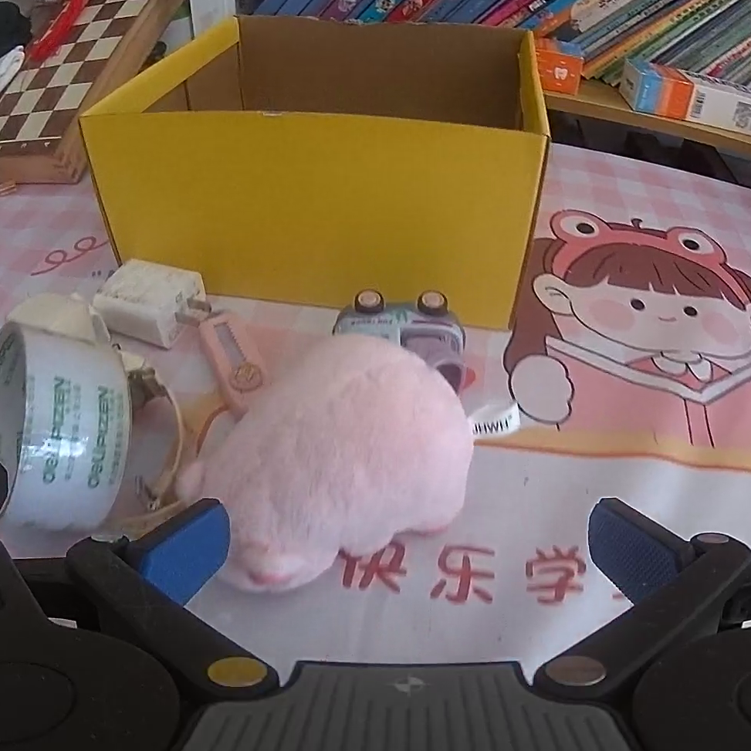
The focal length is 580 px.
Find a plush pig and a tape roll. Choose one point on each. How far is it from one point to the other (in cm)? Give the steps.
Plush pig: pixel (348, 464), depth ~ 17.8 cm
Tape roll: pixel (55, 429), depth ~ 17.3 cm
Offset across the image ~ 10.4 cm
Depth offset = 17.8 - 17.3 = 0.5 cm
Total distance = sqrt(offset across the image**2 + depth offset**2) = sqrt(10.4**2 + 0.5**2) = 10.4 cm
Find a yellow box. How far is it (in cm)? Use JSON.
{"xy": [317, 217], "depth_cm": 27.6}
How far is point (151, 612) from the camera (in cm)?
6.5
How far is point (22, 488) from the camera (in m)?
0.17
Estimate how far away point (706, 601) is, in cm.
6.5
